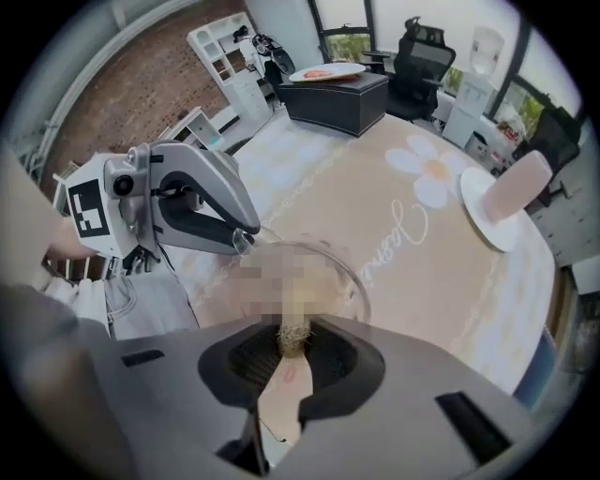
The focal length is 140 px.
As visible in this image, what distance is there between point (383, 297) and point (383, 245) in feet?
0.21

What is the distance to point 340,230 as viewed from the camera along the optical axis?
0.18 m

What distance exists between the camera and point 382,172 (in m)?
0.19

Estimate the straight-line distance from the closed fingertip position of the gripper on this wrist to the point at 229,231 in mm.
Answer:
83

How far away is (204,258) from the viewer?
9.49 inches

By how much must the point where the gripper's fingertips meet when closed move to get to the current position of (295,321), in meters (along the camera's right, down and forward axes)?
(0.006, 0.000, -0.018)

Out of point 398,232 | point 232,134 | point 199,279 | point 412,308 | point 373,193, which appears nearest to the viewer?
point 412,308

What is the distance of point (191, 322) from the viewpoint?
0.624 ft

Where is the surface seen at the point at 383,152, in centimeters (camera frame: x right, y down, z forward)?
(15.4, -16.1, 20.1)

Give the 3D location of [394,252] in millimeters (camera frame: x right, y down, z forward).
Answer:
(121, 12, 156)

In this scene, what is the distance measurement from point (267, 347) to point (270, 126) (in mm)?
461

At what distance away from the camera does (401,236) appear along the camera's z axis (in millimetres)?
158

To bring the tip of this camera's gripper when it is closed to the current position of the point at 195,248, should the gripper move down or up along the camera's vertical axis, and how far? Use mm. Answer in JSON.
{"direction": "up", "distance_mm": 48}

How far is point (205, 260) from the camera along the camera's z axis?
239 millimetres

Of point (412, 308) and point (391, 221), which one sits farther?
point (391, 221)

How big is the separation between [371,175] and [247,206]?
7.66 inches

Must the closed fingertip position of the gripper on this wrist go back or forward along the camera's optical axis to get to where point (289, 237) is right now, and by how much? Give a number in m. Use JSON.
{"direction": "forward", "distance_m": 0.097}

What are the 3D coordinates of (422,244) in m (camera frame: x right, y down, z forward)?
(0.161, 0.001, 0.146)

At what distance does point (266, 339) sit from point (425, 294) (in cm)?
18.1

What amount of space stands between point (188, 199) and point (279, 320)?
0.15 m

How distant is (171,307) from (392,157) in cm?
45.6

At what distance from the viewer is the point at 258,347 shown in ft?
0.22

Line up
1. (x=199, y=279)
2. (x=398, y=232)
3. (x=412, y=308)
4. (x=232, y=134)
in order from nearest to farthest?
(x=412, y=308), (x=398, y=232), (x=199, y=279), (x=232, y=134)

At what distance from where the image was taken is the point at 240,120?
218.1 centimetres

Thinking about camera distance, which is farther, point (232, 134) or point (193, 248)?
point (232, 134)

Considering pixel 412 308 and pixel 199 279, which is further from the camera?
pixel 199 279

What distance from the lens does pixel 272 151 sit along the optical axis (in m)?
0.28
